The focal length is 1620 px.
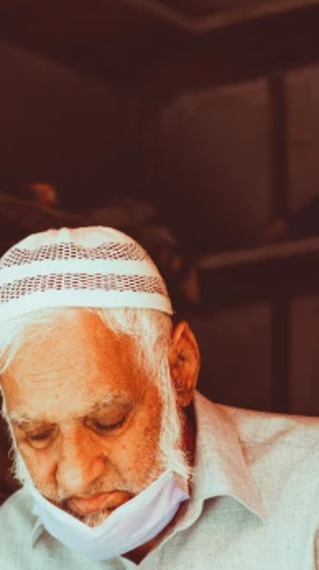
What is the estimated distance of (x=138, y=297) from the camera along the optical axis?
223 centimetres

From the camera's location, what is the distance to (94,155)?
18.4 feet

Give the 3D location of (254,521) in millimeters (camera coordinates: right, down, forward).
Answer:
(126, 313, 2152)

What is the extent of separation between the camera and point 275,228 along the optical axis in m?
5.06

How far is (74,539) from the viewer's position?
2.18 metres

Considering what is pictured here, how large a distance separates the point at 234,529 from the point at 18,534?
38 cm

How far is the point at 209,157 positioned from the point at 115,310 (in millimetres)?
3512

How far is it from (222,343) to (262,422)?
3.18m

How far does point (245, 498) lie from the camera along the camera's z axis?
2.13 m

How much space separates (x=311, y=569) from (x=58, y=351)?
17.4 inches

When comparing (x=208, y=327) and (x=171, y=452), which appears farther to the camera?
(x=208, y=327)

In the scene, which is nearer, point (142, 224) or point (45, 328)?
point (45, 328)

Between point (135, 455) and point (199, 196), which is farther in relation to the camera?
point (199, 196)

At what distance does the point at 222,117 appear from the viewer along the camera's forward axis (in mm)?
5698

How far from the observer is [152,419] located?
7.26 ft

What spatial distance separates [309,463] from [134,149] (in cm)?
371

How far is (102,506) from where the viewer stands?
216 cm

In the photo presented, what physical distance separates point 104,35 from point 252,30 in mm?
470

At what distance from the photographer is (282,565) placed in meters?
2.10

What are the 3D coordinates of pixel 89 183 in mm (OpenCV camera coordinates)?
(-239, -343, 5588)

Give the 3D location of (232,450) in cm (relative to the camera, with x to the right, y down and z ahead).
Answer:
(10, 23, 222)
